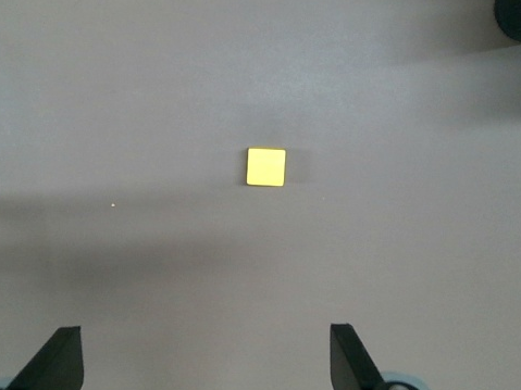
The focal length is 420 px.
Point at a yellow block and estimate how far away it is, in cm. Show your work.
Pixel: (267, 161)
Edge pixels: (265, 184), (267, 147)
Size in pixels = sqrt((267 - 265)**2 + (184 - 147)**2) = 37 px
True size ~ 5.0 cm
Depth = focal length * true size / size in pixels = 420 * 5.0 / 37 = 56.8 cm
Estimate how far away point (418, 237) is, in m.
0.62
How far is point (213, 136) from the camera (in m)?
0.61
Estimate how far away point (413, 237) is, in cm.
62.2
